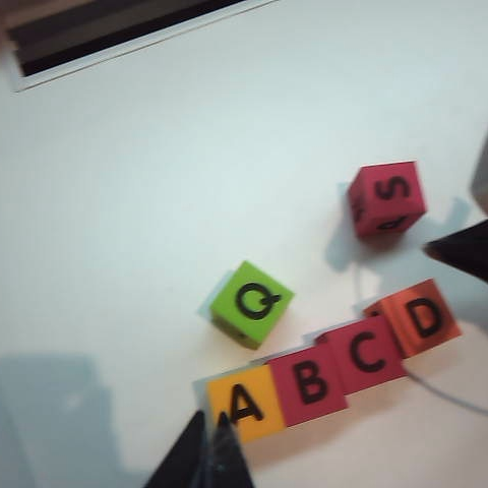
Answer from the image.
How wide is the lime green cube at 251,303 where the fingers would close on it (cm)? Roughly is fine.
I'd say 5 centimetres.

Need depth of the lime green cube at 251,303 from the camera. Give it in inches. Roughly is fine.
Roughly 15 inches from the viewpoint.

